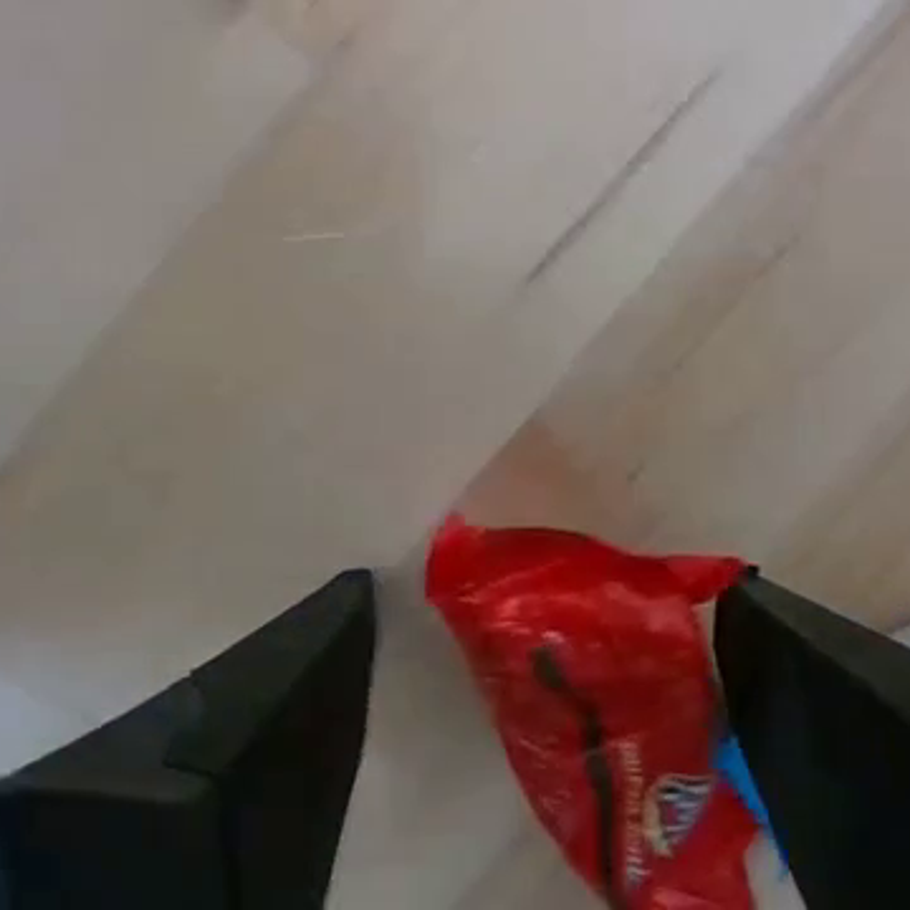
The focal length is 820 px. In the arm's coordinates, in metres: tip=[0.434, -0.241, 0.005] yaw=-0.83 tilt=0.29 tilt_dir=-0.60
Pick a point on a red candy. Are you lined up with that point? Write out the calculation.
Red candy: pixel (592, 696)
Going straight down, the gripper lands at: (548, 606)
Error right in the picture ≈ -0.001 m
Error up in the picture ≈ -0.003 m
Picture right, in the arm's axes = (cos(yaw), sin(yaw)) = (cos(-0.83), sin(-0.83)) = (0.675, -0.738)
Picture up, in the arm's axes = (-sin(yaw), cos(yaw)) = (0.738, 0.675)
Move = error right * picture right + error up * picture up = -0.001 * (0.675, -0.738) + (-0.003) * (0.738, 0.675) = (-0.003, -0.001) m
New position = tip + move = (0.434, -0.241) + (-0.003, -0.001) = (0.431, -0.242) m
Distance to move = sqrt((-0.003)^2 + (-0.001)^2) = 0.003 m
Lined up (within 0.02 m)? 0.003 < 0.02, so yes
